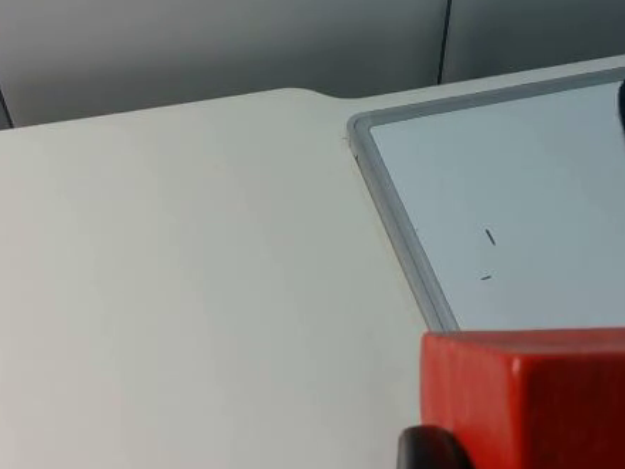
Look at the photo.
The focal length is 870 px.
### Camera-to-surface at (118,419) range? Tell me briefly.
Roughly 539 mm.

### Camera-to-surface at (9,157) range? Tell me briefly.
Roughly 705 mm.

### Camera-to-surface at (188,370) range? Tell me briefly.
Roughly 563 mm.

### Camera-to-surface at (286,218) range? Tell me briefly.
Roughly 653 mm.

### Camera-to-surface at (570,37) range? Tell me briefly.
Roughly 834 mm.

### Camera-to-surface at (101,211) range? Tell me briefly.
Roughly 662 mm.

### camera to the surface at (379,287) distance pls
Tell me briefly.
Close to 605 mm.

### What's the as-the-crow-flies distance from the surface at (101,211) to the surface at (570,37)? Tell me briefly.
They're about 472 mm apart.

